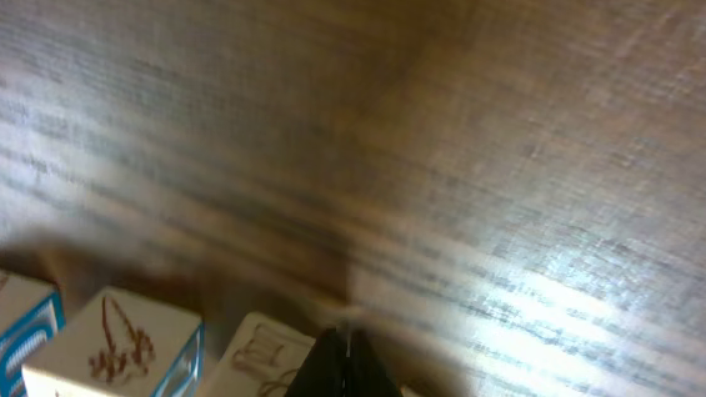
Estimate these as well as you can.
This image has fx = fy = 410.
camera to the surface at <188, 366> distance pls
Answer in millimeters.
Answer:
Around 107 mm.
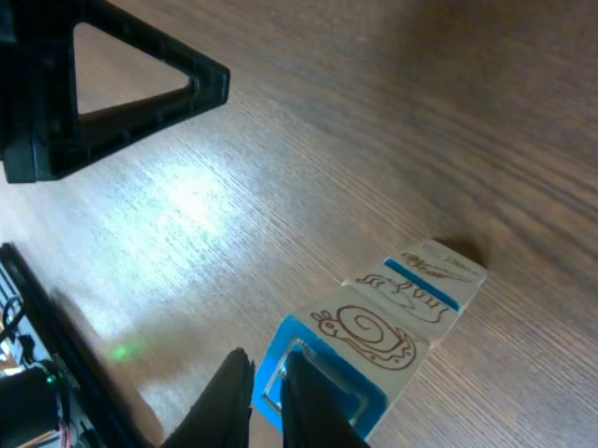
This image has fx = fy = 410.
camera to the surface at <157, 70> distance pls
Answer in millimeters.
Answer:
Around 288 mm.
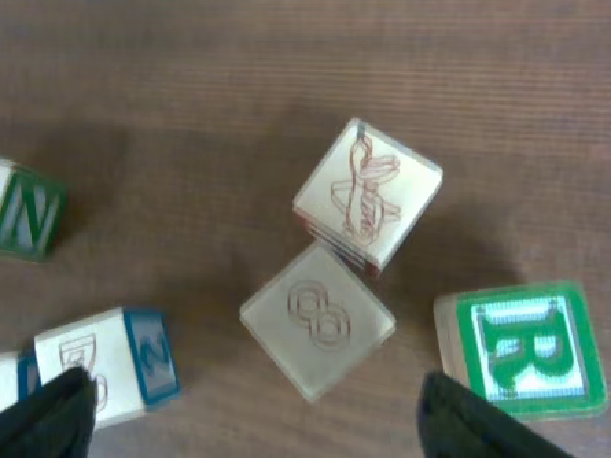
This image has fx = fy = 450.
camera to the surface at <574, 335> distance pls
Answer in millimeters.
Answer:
Around 115 mm.
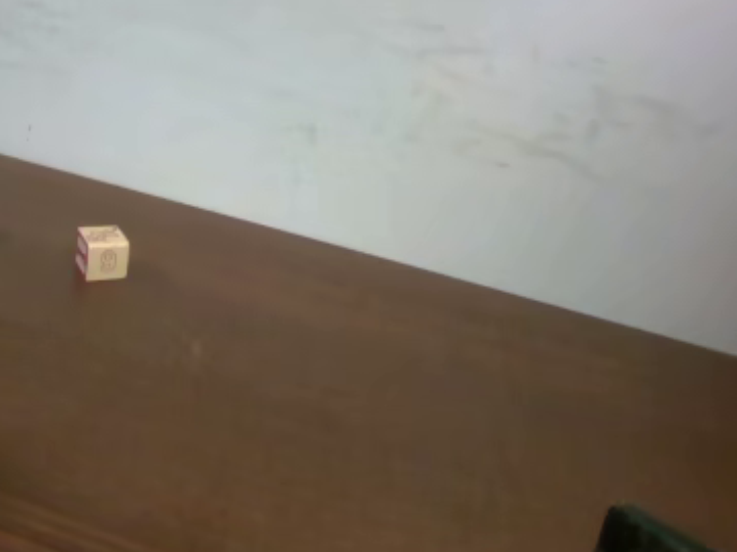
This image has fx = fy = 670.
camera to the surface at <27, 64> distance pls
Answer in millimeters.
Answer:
Around 583 mm.
